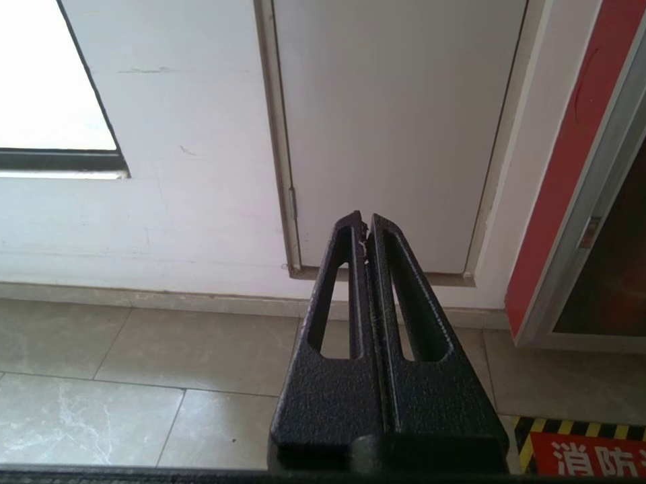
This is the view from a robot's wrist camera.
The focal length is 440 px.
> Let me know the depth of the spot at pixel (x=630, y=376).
122.3 centimeters
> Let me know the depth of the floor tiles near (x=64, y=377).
130.8 centimeters
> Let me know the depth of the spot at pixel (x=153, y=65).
96.4 centimeters
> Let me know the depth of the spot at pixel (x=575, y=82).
88.0 centimeters
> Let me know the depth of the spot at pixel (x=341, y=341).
138.0 centimeters
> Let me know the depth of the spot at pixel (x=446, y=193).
112.8 centimeters
